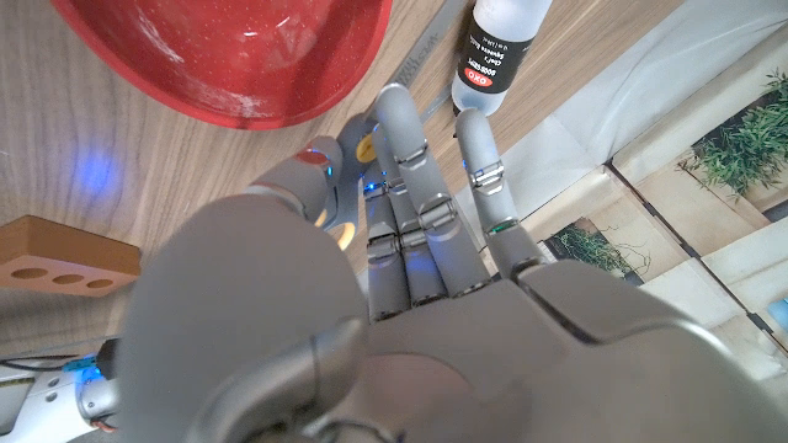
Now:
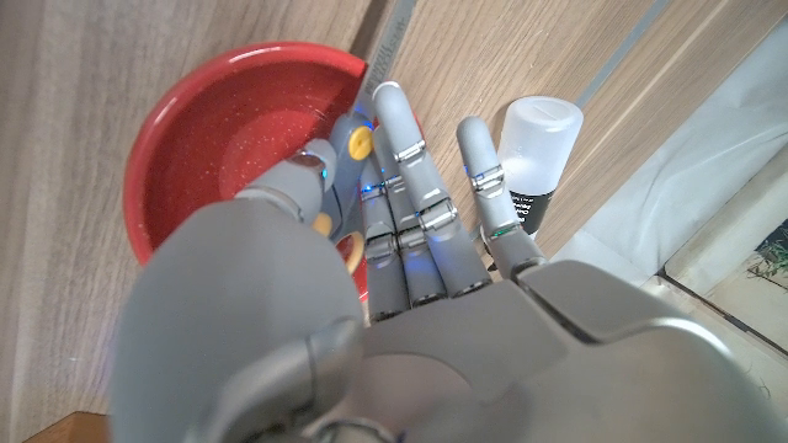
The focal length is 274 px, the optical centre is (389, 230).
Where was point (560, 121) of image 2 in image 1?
out of view
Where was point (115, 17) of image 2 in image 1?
out of view
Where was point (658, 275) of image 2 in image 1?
[605, 164]
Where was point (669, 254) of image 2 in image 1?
[621, 145]
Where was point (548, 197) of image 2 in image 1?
[523, 48]
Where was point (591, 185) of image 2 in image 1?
[574, 60]
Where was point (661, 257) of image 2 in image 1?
[614, 148]
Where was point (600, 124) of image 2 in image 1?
out of view
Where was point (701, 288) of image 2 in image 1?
[635, 178]
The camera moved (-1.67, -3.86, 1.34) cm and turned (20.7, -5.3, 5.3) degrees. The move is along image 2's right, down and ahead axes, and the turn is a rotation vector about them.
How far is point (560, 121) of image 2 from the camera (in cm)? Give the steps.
In image 1: out of view, so can't triangulate
Depth by eye ≈ 21.8 cm
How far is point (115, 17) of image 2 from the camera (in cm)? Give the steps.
In image 1: out of view, so can't triangulate
Depth by eye ≈ 11.9 cm
